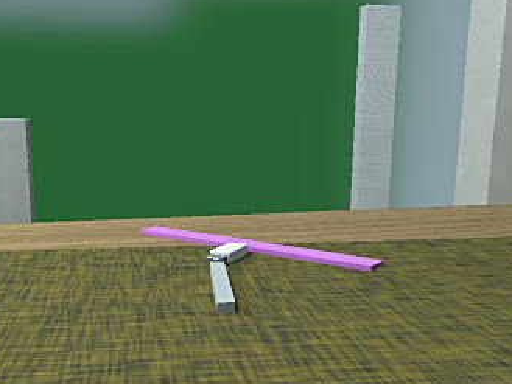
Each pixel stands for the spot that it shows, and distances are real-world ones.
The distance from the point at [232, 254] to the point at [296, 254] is 4.8 cm.
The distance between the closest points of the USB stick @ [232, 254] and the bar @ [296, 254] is 0.5 cm.
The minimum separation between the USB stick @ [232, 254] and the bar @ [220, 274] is 0.8 cm.
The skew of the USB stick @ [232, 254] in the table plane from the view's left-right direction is 69°.
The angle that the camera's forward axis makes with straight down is 83°.
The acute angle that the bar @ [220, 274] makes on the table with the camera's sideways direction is 83°.
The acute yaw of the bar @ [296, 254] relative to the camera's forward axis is 57°.
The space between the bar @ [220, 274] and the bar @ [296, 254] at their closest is 6.0 cm.
